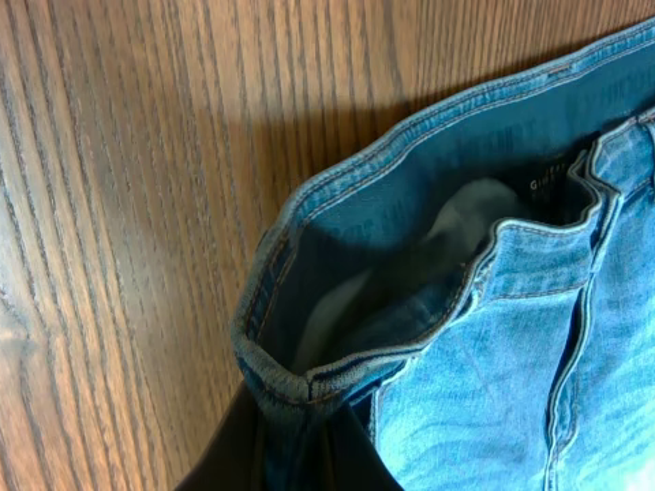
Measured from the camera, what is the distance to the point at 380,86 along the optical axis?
0.169 meters

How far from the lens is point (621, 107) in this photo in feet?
0.691

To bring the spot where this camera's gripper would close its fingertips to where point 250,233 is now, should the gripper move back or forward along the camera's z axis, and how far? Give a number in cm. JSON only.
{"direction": "forward", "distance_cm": 7.6}

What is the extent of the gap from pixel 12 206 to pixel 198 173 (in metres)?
0.061

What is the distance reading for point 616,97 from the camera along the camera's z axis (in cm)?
20.8

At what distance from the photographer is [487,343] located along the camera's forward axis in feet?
0.696

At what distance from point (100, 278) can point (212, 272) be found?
0.041m

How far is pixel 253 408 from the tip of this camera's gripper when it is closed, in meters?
0.020

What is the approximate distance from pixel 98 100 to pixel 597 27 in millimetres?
202

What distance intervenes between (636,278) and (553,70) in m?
0.125

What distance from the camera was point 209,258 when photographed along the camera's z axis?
0.168m

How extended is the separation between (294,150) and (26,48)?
3.53 inches

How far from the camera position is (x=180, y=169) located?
0.502ft

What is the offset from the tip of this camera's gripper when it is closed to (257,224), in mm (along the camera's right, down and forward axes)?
(-20, -42, 75)

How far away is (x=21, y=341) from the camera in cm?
15.3

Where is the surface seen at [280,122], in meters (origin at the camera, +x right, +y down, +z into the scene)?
(-0.017, -0.045, 0.160)

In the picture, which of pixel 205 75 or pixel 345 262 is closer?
pixel 205 75

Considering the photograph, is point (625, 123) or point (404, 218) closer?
point (404, 218)

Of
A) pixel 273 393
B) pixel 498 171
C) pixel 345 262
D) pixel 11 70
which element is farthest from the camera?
pixel 498 171

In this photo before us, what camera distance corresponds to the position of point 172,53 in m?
0.139

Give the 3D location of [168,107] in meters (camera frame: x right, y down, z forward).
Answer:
(-0.053, -0.046, 0.144)

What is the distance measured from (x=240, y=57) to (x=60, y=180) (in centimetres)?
7.2

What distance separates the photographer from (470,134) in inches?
7.44

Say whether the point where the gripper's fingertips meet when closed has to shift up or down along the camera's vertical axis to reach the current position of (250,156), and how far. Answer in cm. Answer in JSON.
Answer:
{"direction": "up", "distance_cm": 6.6}

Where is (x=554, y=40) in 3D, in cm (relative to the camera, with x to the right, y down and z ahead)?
(9.4, -8.5, 19.0)

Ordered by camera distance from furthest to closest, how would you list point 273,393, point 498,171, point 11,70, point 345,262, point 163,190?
1. point 498,171
2. point 345,262
3. point 163,190
4. point 11,70
5. point 273,393

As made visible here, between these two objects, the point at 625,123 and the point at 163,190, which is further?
the point at 625,123
